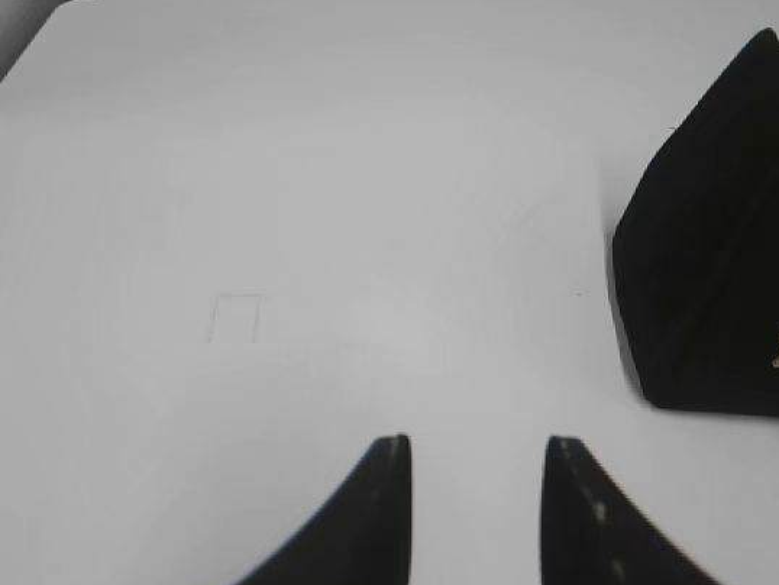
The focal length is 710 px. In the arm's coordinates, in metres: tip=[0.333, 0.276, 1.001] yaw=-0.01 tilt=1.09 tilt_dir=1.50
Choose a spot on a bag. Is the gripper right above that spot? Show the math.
Bag: pixel (739, 249)
Going straight down, the gripper lands: below the picture
Offset right in the picture: about 0.153 m
Offset up in the picture: about 0.211 m
Picture right, in the arm's axes = (cos(yaw), sin(yaw)) = (cos(-0.01), sin(-0.01)) = (1.000, -0.010)
Picture up, in the arm's axes = (-sin(yaw), cos(yaw)) = (0.010, 1.000)
Move = offset right * picture right + offset up * picture up = 0.153 * (1.000, -0.010) + 0.211 * (0.010, 1.000) = (0.155, 0.209) m
New position = tip + move = (0.333, 0.276) + (0.155, 0.209) = (0.488, 0.485) m
Length of the move = sqrt(0.155^2 + 0.209^2) = 0.260 m
Lined up (within 0.02 m)? 0.260 >= 0.02, so no
